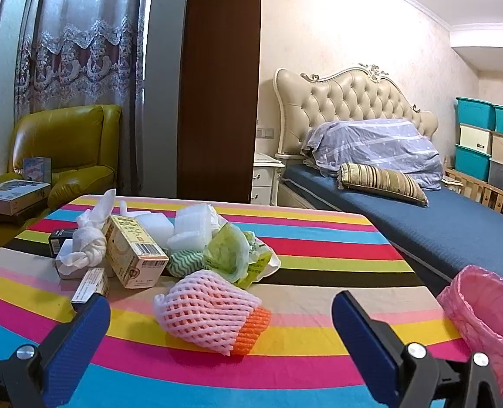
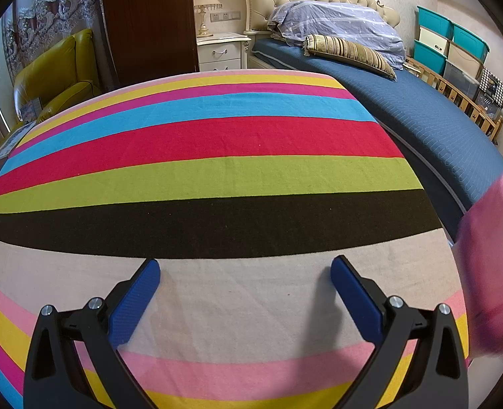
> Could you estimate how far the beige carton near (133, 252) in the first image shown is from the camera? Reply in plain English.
Seen from the camera, the beige carton near (133, 252) in the first image shown lies at a depth of 11.6 inches.
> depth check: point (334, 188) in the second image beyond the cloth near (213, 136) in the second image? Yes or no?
no
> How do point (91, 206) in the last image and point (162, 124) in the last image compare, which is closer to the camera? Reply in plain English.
For point (91, 206) in the last image versus point (162, 124) in the last image, closer to the camera is point (91, 206) in the last image.
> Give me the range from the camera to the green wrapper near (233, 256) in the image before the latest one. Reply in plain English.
Along the camera's viewing axis, the green wrapper near (233, 256) in the image before the latest one is 13.4 inches out.
